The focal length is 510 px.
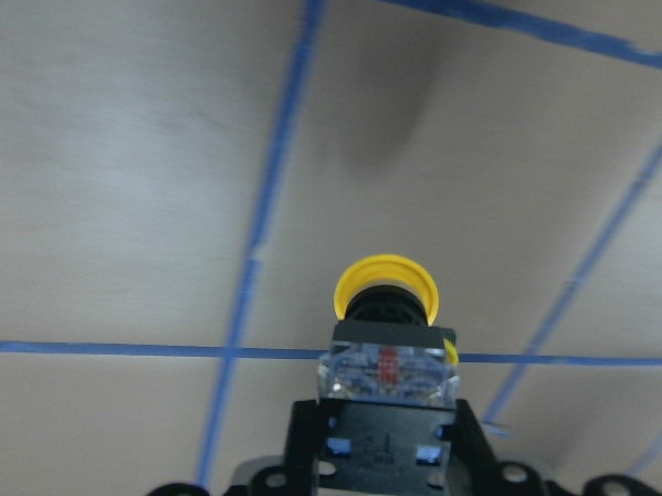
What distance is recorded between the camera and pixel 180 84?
26.5cm

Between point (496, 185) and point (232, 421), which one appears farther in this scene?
point (232, 421)

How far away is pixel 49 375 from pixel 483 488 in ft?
1.099

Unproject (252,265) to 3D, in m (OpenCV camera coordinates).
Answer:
(-0.054, 0.012, 0.354)

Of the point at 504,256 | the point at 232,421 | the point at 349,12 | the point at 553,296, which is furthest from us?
the point at 232,421

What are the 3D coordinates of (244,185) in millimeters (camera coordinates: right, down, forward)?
(-53, -39, 314)

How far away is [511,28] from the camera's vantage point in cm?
29.1

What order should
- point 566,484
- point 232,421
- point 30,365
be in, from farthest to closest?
1. point 566,484
2. point 232,421
3. point 30,365

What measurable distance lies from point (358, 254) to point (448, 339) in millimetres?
217

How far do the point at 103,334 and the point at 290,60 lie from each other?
220 millimetres

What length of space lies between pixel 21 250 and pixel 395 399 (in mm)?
253

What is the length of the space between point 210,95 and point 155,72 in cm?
2.9

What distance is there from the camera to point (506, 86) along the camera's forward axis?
0.312 meters

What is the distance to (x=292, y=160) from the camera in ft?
1.034

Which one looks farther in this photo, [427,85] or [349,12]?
[427,85]

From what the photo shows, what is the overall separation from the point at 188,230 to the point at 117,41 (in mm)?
117

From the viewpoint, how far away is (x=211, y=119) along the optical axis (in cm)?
28.2

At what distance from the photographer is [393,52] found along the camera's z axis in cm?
29.1

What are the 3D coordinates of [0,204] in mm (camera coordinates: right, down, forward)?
(-174, -23, 272)

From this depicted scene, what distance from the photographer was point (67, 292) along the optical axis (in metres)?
0.320

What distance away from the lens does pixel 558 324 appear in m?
0.438

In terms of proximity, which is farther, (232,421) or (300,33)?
(232,421)

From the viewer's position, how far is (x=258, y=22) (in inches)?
10.17
